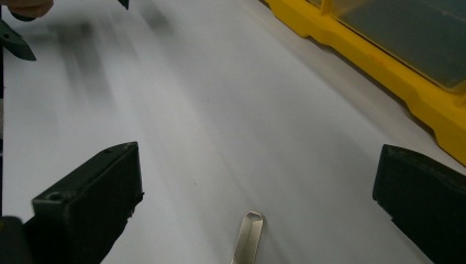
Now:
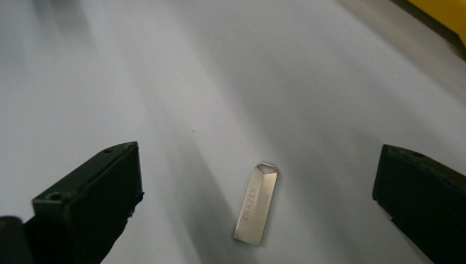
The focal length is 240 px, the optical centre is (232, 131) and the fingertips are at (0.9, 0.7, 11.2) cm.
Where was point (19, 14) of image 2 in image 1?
[54, 81]
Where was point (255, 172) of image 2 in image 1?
[245, 220]
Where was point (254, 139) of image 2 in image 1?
[244, 190]
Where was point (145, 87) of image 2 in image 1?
[155, 143]
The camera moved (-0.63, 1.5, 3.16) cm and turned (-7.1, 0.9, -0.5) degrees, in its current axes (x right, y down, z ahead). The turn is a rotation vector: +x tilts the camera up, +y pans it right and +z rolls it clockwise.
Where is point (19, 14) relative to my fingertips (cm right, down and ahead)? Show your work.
Same point in image 1: (54, 81)
Lens distortion: small
With the camera's turn undone = (54, 81) rotated by (7.1, -0.9, 0.5) degrees = (42, 46)
Parallax in y = 46 - 14 = 32 px
Pixels from centre = 46 - 131 = -85 px
Depth = (focal length * move down - pixels from centre * move ahead) / parallax = (240 * 1.5 - (-85) * 3.16) / 32 = (360 - (-268.6)) / 32 = 628.6 / 32 = 19.6 cm
Right of the camera: about -17.5 cm
Down from the camera: about -9.7 cm
Offset = (right, down, depth) - fingertips = (-17.5, -9.7, 19.6) - (0.9, 0.7, 11.2) = (-18.4, -10.4, 8.4) cm
Would the fingertips close on that exact spot? no
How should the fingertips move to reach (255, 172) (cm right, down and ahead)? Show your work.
Same point in image 1: (245, 220)
Lens distortion: small
With the camera's turn undone = (245, 220) rotated by (7.1, -0.9, 0.5) degrees = (240, 188)
Parallax in y = 188 - 172 = 16 px
Pixels from centre = 188 - 131 = 57 px
Depth = (focal length * move down - pixels from centre * move ahead) / parallax = (240 * 1.5 - 57 * 3.16) / 16 = (360 - 180.12) / 16 = 179.88 / 16 = 11.2 cm
Right of the camera = (x - centre x) * depth / focal length = (255 - 232) * 11.2 / 240 = 1.1 cm
Down from the camera = (y - centre y) * depth / focal length = (172 - 131) * 11.2 / 240 = 1.9 cm
Offset = (right, down, depth) - fingertips = (1.1, 1.9, 11.2) - (0.9, 0.7, 11.2) = (0.2, 1.2, 0.0) cm
Would the fingertips close on that exact spot? maybe
